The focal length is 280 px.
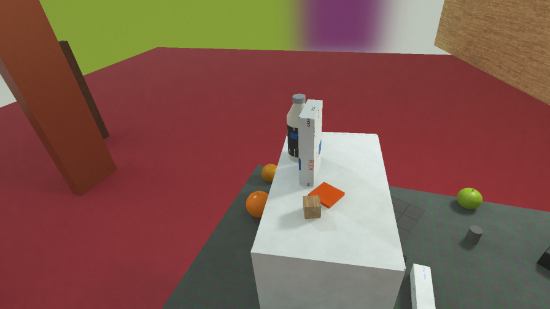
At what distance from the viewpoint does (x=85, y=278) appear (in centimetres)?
152.9

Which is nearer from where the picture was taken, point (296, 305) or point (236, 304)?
point (296, 305)

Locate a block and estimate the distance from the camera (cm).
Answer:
(312,207), 54.6 cm

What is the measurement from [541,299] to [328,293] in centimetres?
50.5

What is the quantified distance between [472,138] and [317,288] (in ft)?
8.224

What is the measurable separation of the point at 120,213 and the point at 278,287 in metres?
1.741

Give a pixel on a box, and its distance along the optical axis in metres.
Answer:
[309, 141], 0.577 metres

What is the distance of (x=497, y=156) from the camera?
7.218 ft

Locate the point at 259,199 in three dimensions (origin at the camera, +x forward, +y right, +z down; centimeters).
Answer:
(85.0, -4.7, 13.5)

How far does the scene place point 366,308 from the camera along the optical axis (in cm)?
53.6

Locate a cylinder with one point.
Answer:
(474, 235)

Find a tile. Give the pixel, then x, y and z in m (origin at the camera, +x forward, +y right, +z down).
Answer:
(327,194), at (0.606, 0.112, 0.086)

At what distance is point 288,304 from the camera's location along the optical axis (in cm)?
58.0

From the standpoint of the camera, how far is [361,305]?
532 millimetres

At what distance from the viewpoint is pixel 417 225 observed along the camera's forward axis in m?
0.825

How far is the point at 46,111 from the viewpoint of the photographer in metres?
1.804

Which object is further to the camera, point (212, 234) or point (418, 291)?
point (212, 234)

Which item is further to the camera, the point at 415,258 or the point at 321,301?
the point at 415,258

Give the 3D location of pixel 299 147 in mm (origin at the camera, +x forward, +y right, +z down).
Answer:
(592, 52, -15)

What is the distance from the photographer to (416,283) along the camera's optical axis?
0.635 metres

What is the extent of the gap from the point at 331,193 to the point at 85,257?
66.04 inches
